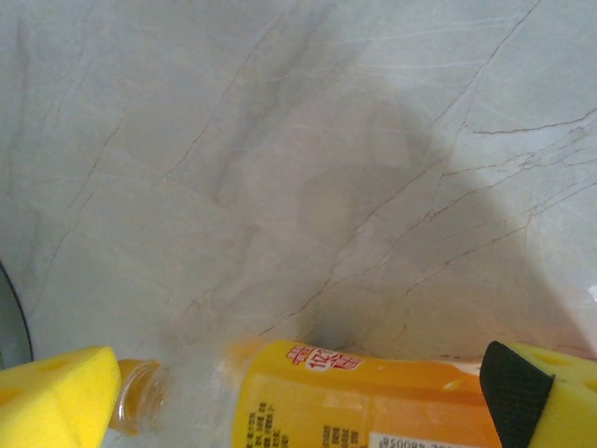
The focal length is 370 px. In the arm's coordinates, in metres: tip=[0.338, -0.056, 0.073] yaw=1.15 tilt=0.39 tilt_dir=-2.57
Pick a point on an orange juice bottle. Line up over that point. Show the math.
Orange juice bottle: at (283, 394)
Spot straight below the gripper: (349, 275)
Offset right in the image ≈ -0.012 m
Offset up in the image ≈ -0.026 m
Image right, in the arm's axes = (cos(yaw), sin(yaw)) = (cos(1.15), sin(1.15)) = (0.408, 0.913)
Image up, in the arm's axes = (-sin(yaw), cos(yaw)) = (-0.913, 0.408)
Move = offset right × image right + offset up × image up = -0.012 × (0.408, 0.913) + (-0.026) × (-0.913, 0.408) = (0.019, -0.022) m
Target = tip + move = (0.338, -0.056) + (0.019, -0.022) = (0.357, -0.078) m
Length of the move = √(0.019² + (-0.022)²) = 0.029 m
Lined up already (within 0.02 m)? 0.029 ≥ 0.02, so no
